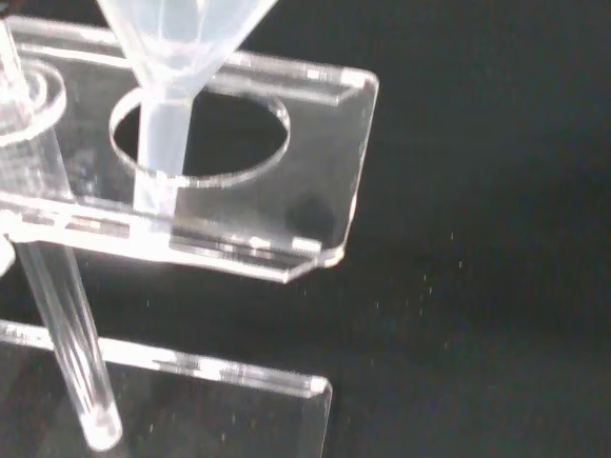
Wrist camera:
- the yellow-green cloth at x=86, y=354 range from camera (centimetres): not in the image
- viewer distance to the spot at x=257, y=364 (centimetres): 34
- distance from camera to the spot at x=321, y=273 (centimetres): 39
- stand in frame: Y
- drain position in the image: not in view
